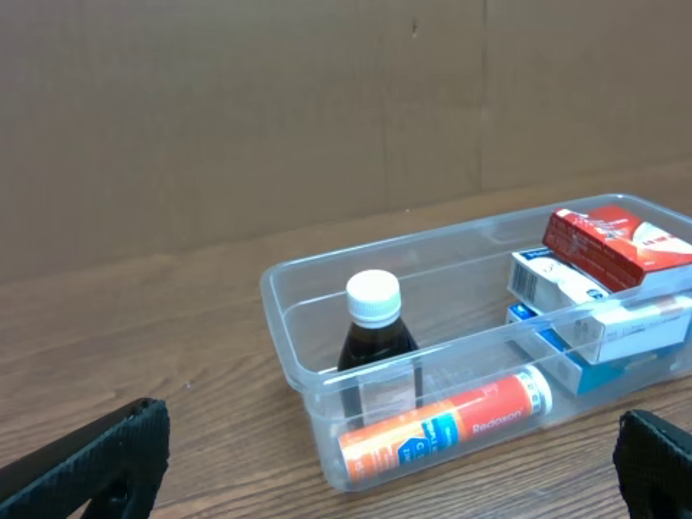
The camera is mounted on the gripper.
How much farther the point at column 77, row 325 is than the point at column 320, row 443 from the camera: 214 mm.
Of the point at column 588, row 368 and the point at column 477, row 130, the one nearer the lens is the point at column 588, row 368.
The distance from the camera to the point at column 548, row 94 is 641 mm.
